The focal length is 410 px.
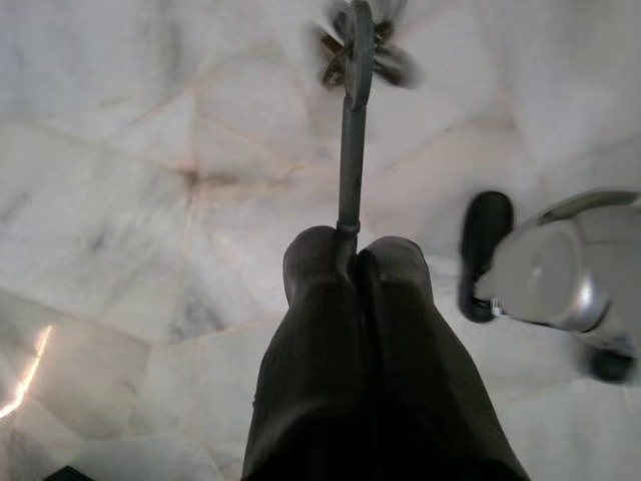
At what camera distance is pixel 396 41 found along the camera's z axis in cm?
58.2

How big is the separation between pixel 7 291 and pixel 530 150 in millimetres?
955

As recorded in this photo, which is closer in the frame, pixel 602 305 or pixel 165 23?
pixel 602 305

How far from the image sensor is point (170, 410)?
2.507 feet

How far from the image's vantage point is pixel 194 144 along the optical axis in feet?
2.161

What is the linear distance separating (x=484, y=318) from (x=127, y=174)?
2.075 ft

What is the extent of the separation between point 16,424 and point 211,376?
48.0 centimetres

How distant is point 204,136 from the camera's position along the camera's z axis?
65.3 cm

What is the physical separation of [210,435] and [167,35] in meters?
0.696

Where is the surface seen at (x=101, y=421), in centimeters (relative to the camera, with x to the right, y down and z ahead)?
(-44.4, 36.5, 80.8)

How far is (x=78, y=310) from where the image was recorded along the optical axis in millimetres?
758

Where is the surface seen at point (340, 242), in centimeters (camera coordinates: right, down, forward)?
(0.4, 0.1, 9.1)

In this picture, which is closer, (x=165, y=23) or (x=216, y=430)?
(x=165, y=23)

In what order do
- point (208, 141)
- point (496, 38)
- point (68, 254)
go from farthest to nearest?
point (68, 254), point (208, 141), point (496, 38)

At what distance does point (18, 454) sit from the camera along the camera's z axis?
0.863 metres

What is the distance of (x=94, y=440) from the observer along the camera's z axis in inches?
32.37

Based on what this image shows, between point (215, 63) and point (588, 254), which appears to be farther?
point (215, 63)

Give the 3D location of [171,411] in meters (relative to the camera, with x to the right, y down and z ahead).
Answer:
(-0.287, 0.326, 0.765)

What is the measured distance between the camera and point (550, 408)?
0.665 metres

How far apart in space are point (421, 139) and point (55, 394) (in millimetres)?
853

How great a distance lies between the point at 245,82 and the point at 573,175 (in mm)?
504

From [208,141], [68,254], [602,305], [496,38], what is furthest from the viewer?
[68,254]

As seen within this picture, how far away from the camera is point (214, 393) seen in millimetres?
737
